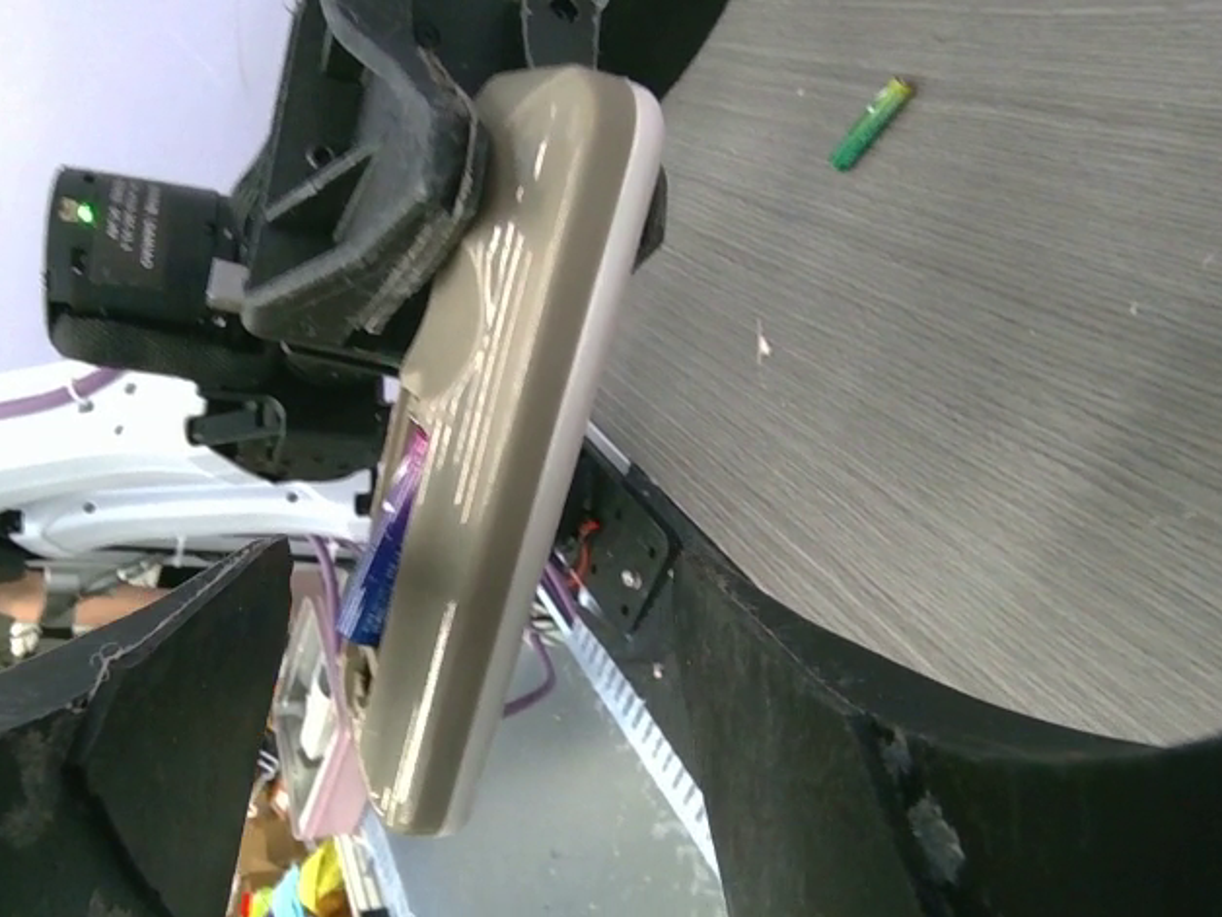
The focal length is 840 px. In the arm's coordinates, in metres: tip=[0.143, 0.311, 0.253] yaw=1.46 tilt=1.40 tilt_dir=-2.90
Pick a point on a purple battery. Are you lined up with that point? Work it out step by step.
Purple battery: at (399, 511)
Spot straight below the gripper: (477, 565)
Error right in the picture ~ -0.004 m
Error up in the picture ~ 0.009 m
Picture right, in the arm's axes = (cos(yaw), sin(yaw)) = (cos(1.46), sin(1.46)) = (0.111, 0.994)
Picture up, in the arm's axes = (-sin(yaw), cos(yaw)) = (-0.994, 0.111)
Move = error right * picture right + error up * picture up = -0.004 * (0.111, 0.994) + 0.009 * (-0.994, 0.111) = (-0.009, -0.003) m
New position = tip + move = (0.143, 0.311) + (-0.009, -0.003) = (0.134, 0.308) m
Length of the move = sqrt((-0.009)**2 + (-0.003)**2) = 0.009 m
Lined up (within 0.02 m)? 0.009 < 0.02, so yes
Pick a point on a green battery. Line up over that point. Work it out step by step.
Green battery: at (872, 123)
Spot straight below the gripper: (477, 565)
Error right in the picture ~ -0.063 m (measured parallel to the ground, though from here the point appears right of the landing spot)
Error up in the picture ~ 0.225 m
Picture right, in the arm's axes = (cos(yaw), sin(yaw)) = (cos(1.46), sin(1.46)) = (0.111, 0.994)
Picture up, in the arm's axes = (-sin(yaw), cos(yaw)) = (-0.994, 0.111)
Move = error right * picture right + error up * picture up = -0.063 * (0.111, 0.994) + 0.225 * (-0.994, 0.111) = (-0.231, -0.038) m
New position = tip + move = (0.143, 0.311) + (-0.231, -0.038) = (-0.088, 0.273) m
Length of the move = sqrt((-0.231)**2 + (-0.038)**2) = 0.234 m
Lined up already (within 0.02 m)? 0.234 >= 0.02, so no
